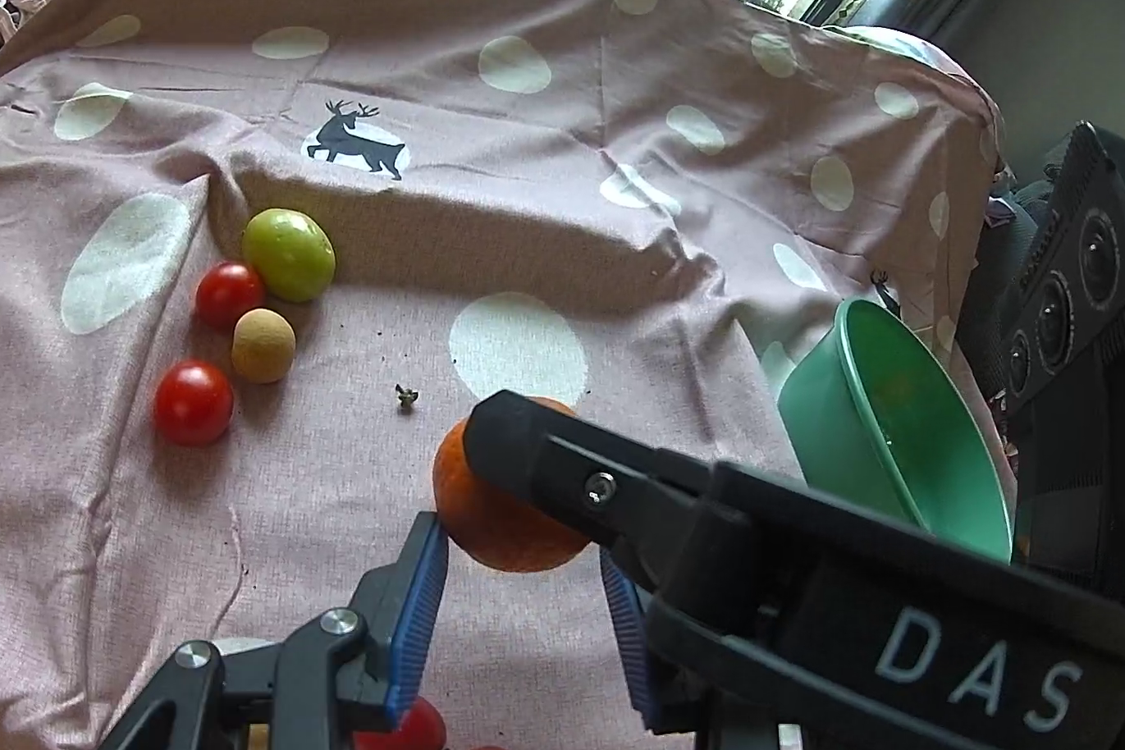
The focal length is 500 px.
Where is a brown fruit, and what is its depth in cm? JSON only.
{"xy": [509, 536], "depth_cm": 10.4}
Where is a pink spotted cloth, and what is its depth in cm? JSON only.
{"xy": [632, 191], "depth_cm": 31.8}
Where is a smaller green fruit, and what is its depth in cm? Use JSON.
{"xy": [285, 243], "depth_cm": 17.6}
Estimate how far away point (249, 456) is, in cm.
15.6
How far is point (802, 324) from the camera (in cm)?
33.9
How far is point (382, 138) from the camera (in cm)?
28.0
